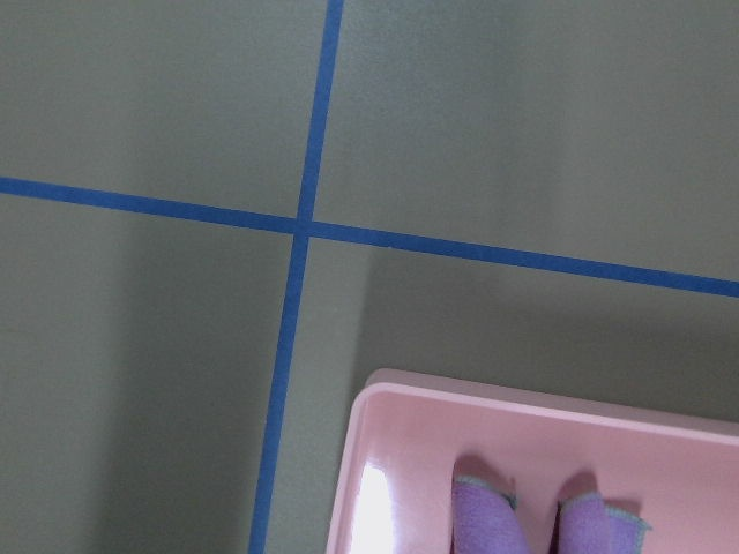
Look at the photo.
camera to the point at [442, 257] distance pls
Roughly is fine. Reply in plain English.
The point at [442, 257] is at a depth of 13 in.
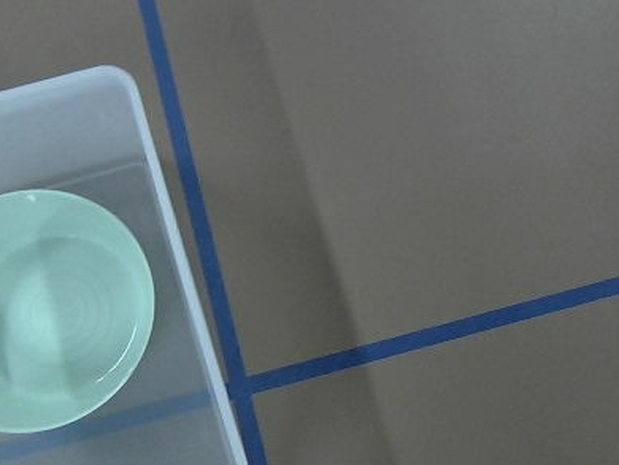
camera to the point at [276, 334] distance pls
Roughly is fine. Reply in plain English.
The point at [276, 334] is at a depth of 16 in.
